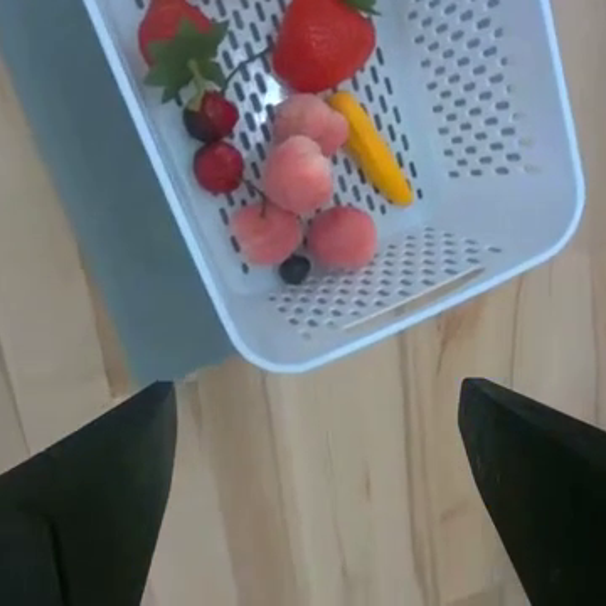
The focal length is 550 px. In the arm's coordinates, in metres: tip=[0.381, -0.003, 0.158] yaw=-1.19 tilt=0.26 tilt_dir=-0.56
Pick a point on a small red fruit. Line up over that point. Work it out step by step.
Small red fruit: at (219, 160)
Spot straight below the gripper: (220, 275)
Offset right in the picture ≈ -0.001 m
Offset up in the picture ≈ 0.053 m
Picture right, in the arm's axes = (cos(yaw), sin(yaw)) = (cos(-1.19), sin(-1.19)) = (0.372, -0.928)
Picture up, in the arm's axes = (-sin(yaw), cos(yaw)) = (0.928, 0.372)
Move = offset right × picture right + offset up × picture up = -0.001 × (0.372, -0.928) + 0.053 × (0.928, 0.372) = (0.049, 0.021) m
New position = tip + move = (0.381, -0.003) + (0.049, 0.021) = (0.430, 0.018) m
Length of the move = √(0.049² + 0.021²) = 0.053 m
Lined up to begin with (within 0.02 m)? 0.053 ≥ 0.02, so no
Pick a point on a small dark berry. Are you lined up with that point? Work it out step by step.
Small dark berry: at (293, 270)
Spot straight below the gripper: (220, 275)
Offset right in the picture ≈ 0.034 m
Offset up in the picture ≈ 0.002 m
Picture right, in the arm's axes = (cos(yaw), sin(yaw)) = (cos(-1.19), sin(-1.19)) = (0.372, -0.928)
Picture up, in the arm's axes = (-sin(yaw), cos(yaw)) = (0.928, 0.372)
Move = offset right × picture right + offset up × picture up = 0.034 × (0.372, -0.928) + 0.002 × (0.928, 0.372) = (0.015, -0.031) m
New position = tip + move = (0.381, -0.003) + (0.015, -0.031) = (0.396, -0.034) m
Length of the move = √(0.015² + (-0.031)²) = 0.034 m
Lined up (within 0.02 m)? 0.034 ≥ 0.02, so no
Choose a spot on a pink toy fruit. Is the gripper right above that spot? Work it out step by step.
Pink toy fruit: at (342, 234)
Spot straight below the gripper: (220, 275)
Offset right in the picture ≈ 0.053 m
Offset up in the picture ≈ 0.021 m
Picture right, in the arm's axes = (cos(yaw), sin(yaw)) = (cos(-1.19), sin(-1.19)) = (0.372, -0.928)
Picture up, in the arm's axes = (-sin(yaw), cos(yaw)) = (0.928, 0.372)
Move = offset right × picture right + offset up × picture up = 0.053 × (0.372, -0.928) + 0.021 × (0.928, 0.372) = (0.039, -0.041) m
New position = tip + move = (0.381, -0.003) + (0.039, -0.041) = (0.420, -0.044) m
Length of the move = √(0.039² + (-0.041)²) = 0.057 m
Lined up (within 0.02 m)? 0.057 ≥ 0.02, so no
